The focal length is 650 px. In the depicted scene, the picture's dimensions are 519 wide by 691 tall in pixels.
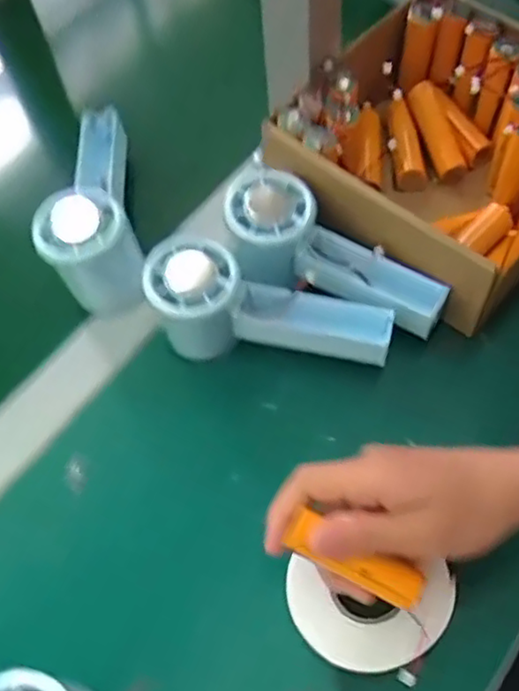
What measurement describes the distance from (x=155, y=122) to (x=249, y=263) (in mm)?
356

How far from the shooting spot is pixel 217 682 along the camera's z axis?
332 mm

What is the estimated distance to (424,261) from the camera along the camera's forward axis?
1.326 feet

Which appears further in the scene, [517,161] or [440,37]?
[440,37]

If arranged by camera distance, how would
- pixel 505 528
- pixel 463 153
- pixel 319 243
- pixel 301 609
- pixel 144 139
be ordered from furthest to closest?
pixel 144 139 → pixel 463 153 → pixel 319 243 → pixel 301 609 → pixel 505 528

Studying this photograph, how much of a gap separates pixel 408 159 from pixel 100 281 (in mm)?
239

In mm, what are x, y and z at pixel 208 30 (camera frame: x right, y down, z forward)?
(-42, -277, 631)

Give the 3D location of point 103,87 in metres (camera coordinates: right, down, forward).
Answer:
(-0.155, -0.257, 0.722)

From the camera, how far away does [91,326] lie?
0.461 metres

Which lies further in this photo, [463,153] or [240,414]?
[463,153]

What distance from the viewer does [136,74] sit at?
69.6 centimetres

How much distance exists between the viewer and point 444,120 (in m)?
0.496

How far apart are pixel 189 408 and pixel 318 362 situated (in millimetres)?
87

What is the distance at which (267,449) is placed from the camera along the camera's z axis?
1.312ft

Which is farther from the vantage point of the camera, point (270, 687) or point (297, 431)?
point (297, 431)

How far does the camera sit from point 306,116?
440 millimetres

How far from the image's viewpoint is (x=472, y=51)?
486mm

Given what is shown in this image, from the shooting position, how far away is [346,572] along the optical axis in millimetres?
303

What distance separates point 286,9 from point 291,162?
91mm

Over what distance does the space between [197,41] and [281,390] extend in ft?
1.277

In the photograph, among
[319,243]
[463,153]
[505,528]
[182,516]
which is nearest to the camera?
[505,528]

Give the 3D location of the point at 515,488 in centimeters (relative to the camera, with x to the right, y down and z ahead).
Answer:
(12.6, 7.1, 30.1)

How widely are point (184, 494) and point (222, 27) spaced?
436 millimetres
